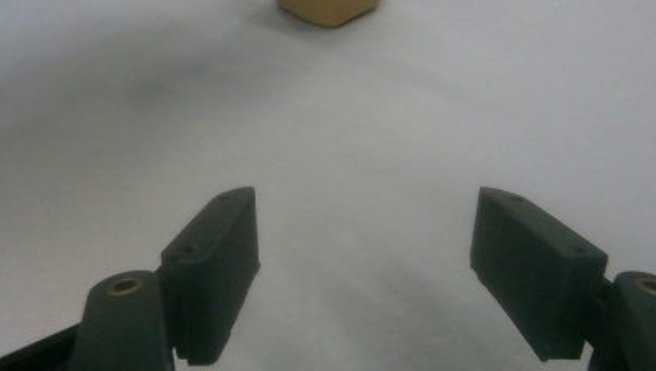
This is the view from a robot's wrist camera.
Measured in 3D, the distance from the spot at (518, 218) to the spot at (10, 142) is 25.1 centimetres.
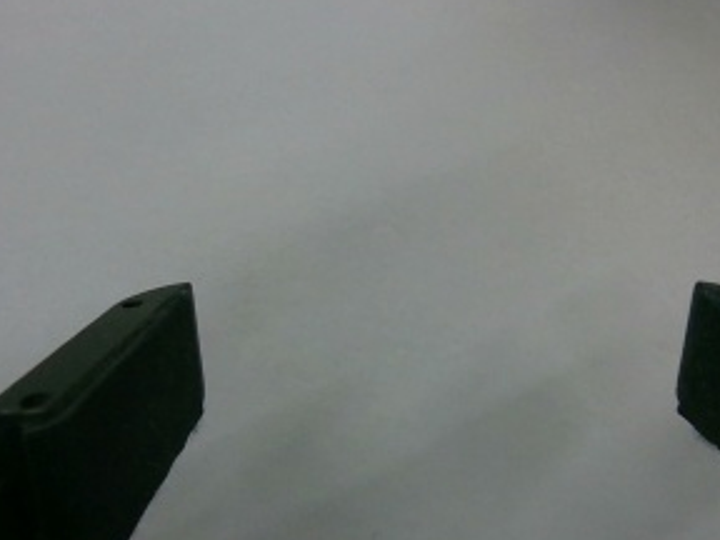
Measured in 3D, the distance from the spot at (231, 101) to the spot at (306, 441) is 11.1 centimetres.
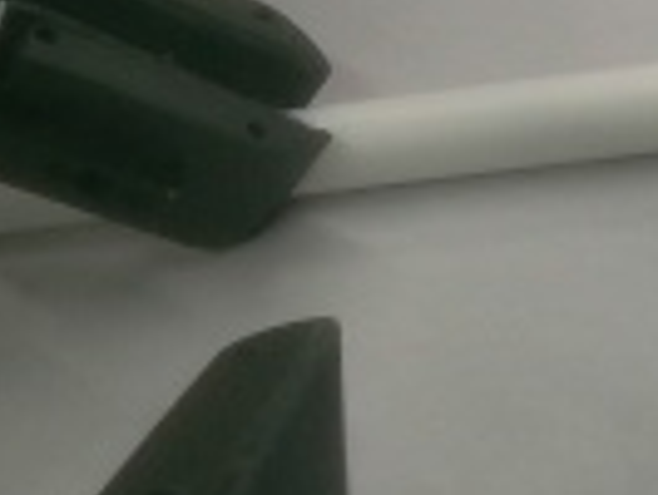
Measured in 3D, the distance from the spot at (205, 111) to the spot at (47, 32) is 2.0 centimetres.
